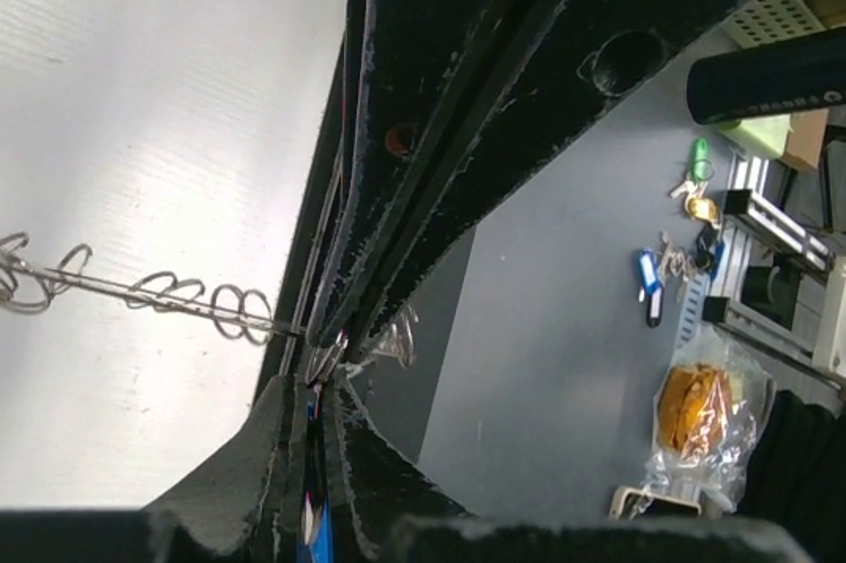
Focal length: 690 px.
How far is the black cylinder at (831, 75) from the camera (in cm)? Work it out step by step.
Actual size ≈ 6.5 cm
Edge pixels: (825, 32), (836, 104)
Apparent size = √((836 − 825)² + (104 − 32)²) = 73 px
Depth = focal length × actual size ÷ apparent size = 690 × 6.5 ÷ 73 = 61.4 cm
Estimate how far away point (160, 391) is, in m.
0.41
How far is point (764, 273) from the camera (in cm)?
81.5
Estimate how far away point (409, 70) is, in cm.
9.7
